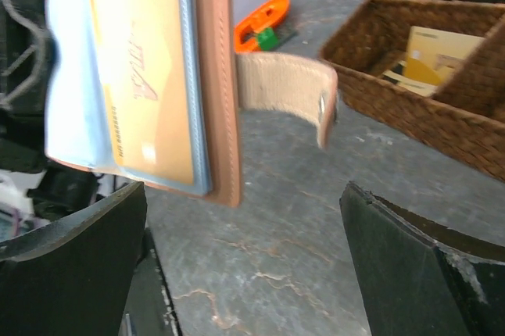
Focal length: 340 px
Which way along the left-right axis of the frame is the gold-tan credit card at x=145, y=70 from the hand?
left
If the gripper were moved 3.9 cm forward, would its fingertips pass beyond the card holder at x=218, y=78?
yes
